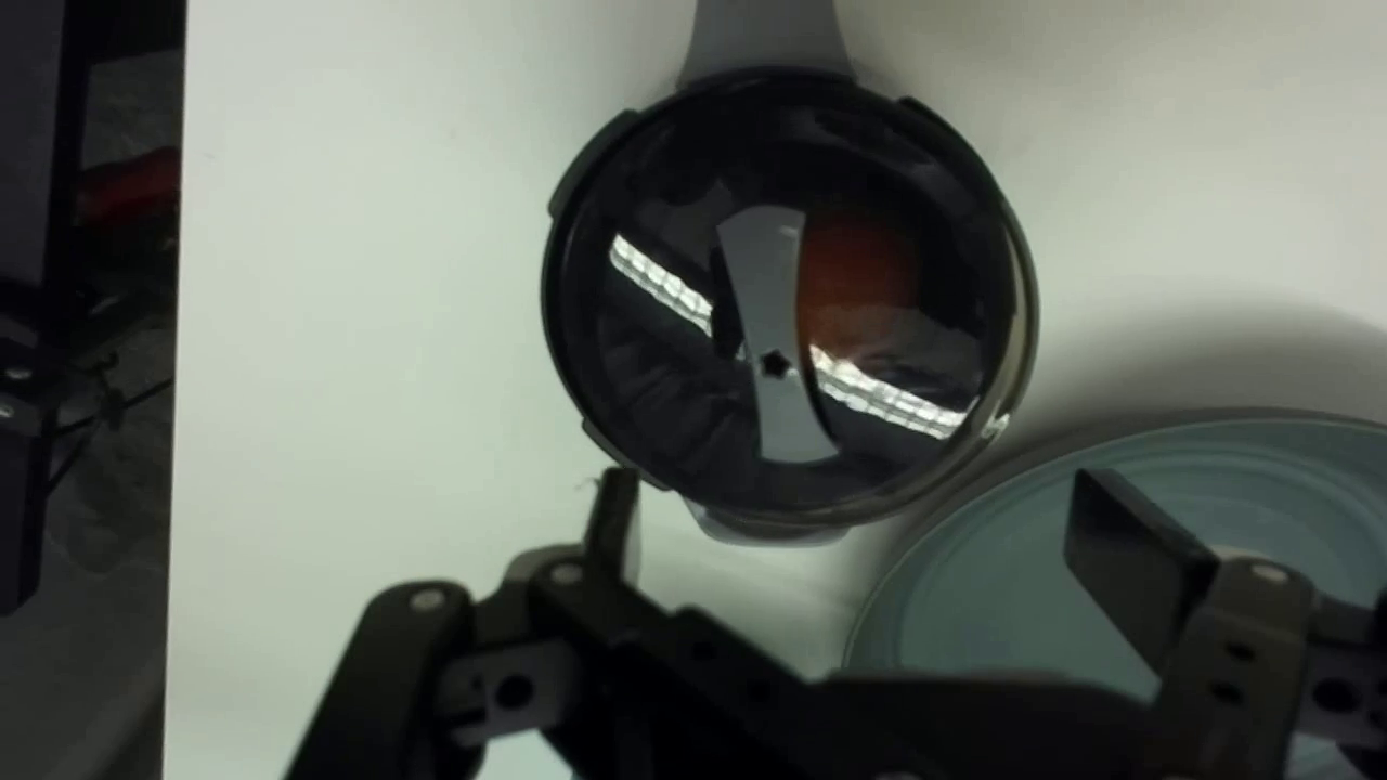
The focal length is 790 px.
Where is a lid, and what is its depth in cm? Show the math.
Location: (792, 288)
Endpoints: (545, 285), (1034, 311)
Apparent span = √((1034 − 545)² + (311 − 285)²) = 490 px
Actual span ≈ 11.6 cm
Distance = focal length × actual span / apparent span = 790 × 11.6 / 490 = 18.7 cm
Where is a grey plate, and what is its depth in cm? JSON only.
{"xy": [1269, 478], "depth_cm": 28.5}
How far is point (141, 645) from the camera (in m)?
1.153
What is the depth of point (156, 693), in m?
1.076
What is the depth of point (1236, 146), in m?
0.241
